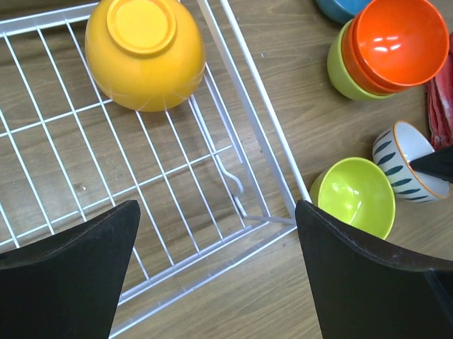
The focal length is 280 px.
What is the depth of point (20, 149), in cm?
27.2
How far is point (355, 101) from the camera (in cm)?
41.2
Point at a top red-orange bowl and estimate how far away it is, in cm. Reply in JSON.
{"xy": [400, 35], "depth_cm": 34.1}
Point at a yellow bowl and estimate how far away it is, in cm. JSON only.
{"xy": [145, 49], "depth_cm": 21.5}
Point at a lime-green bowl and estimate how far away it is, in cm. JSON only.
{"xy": [352, 191], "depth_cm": 37.7}
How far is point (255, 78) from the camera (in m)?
0.200
